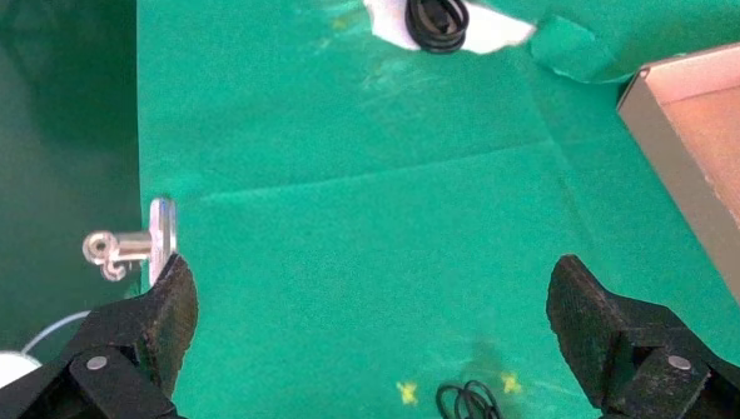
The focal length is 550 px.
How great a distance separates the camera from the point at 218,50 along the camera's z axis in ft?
1.688

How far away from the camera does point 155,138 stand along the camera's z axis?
0.459m

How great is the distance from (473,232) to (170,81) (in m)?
0.301

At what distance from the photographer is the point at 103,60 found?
1.575 meters

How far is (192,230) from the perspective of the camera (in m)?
0.414

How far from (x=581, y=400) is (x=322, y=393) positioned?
169mm

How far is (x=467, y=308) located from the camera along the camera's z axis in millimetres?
390

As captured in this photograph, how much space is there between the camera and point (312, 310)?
384 mm

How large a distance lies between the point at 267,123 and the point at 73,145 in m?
1.189

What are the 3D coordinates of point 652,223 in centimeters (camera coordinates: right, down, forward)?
(21.6, 1.1, 43.1)

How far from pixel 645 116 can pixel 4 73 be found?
1.706 m

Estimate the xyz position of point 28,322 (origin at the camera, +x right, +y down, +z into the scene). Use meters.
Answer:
(-0.783, 0.257, 1.184)

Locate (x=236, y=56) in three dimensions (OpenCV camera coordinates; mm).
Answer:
(-126, -143, 511)

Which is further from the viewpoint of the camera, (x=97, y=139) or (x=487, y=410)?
(x=97, y=139)

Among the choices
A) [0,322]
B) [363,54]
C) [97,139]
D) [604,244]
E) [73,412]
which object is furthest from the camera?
[97,139]

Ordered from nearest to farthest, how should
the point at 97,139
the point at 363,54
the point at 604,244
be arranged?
the point at 604,244
the point at 363,54
the point at 97,139

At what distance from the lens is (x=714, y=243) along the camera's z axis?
0.408 metres

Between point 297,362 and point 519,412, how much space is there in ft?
0.488

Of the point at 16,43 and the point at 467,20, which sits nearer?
the point at 467,20

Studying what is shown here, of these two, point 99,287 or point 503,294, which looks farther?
point 99,287

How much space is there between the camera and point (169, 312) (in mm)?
118

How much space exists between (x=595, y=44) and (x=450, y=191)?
216mm

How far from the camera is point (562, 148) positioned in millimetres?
467
